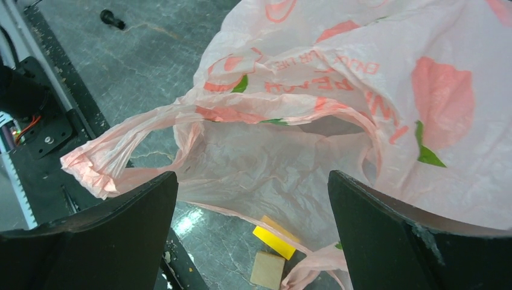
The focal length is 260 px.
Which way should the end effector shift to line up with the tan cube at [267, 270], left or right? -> right
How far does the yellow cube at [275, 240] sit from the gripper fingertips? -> 16.7 cm
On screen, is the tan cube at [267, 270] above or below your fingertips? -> below
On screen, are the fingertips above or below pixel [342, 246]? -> above
